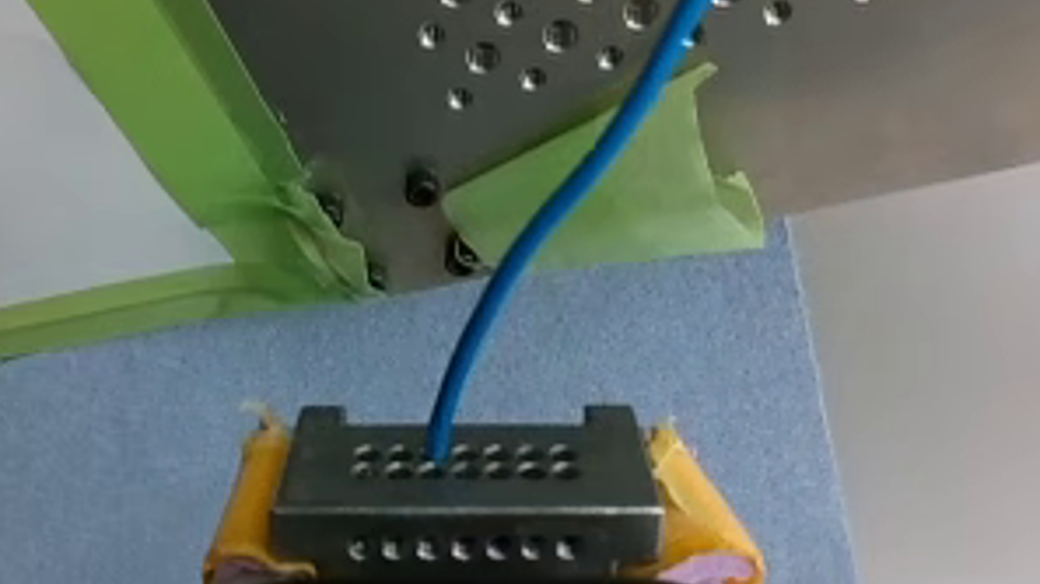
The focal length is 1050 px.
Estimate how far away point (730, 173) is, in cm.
29.4
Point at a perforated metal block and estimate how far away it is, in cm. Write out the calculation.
Location: (541, 508)
Endpoints: (281, 491), (656, 491)
Size in the image = 656 - 281 = 375 px
Actual size ≈ 3.9 cm
Distance from the camera = focal length * actual size / size in the image = 1050 * 3.9 / 375 = 10.9 cm
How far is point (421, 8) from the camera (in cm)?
25.9
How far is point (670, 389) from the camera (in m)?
0.401
